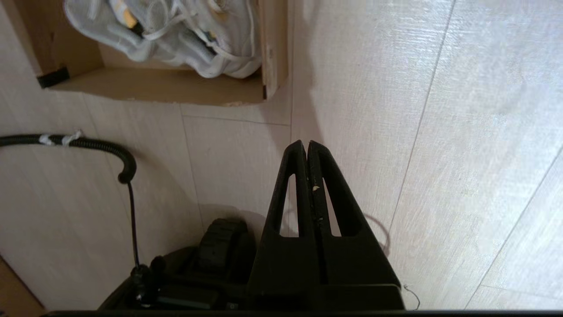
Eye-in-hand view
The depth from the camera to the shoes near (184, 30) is 32.6 centimetres.
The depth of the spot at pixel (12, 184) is 70.8 centimetres.
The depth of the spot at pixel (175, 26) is 31.6 centimetres.
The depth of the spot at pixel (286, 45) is 40.2 centimetres.
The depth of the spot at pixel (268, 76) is 32.2 centimetres.
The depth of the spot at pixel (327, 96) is 43.6 centimetres.
